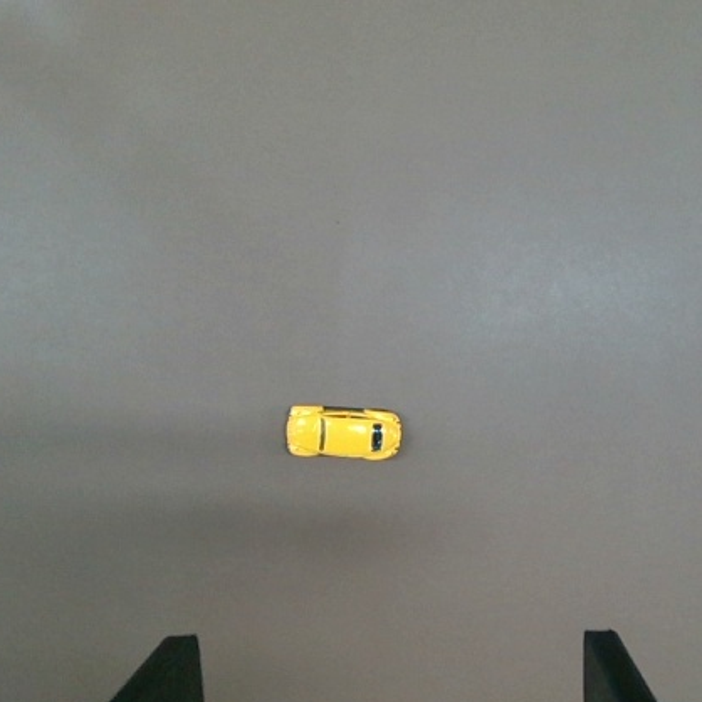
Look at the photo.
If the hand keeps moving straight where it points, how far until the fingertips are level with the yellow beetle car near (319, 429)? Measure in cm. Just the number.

42.4

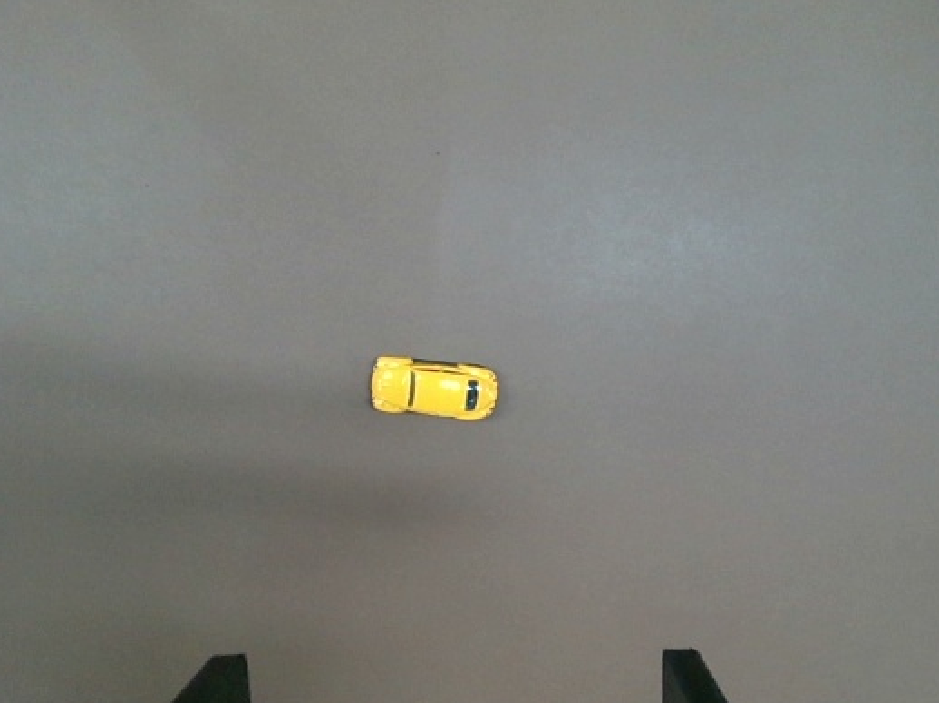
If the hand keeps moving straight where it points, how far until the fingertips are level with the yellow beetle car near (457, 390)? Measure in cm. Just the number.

41.6

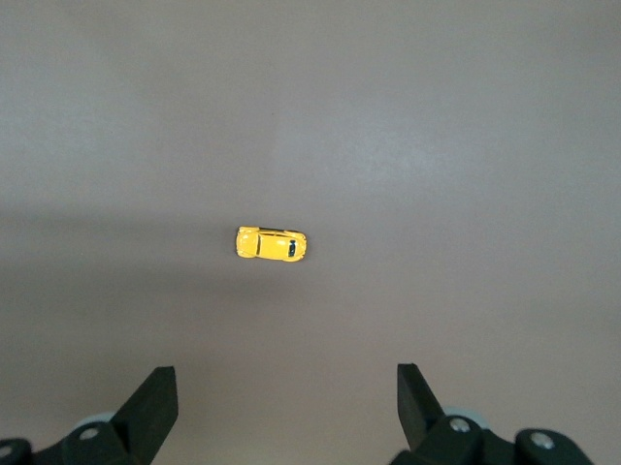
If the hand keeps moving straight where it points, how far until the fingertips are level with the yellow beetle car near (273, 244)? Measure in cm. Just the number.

38.9

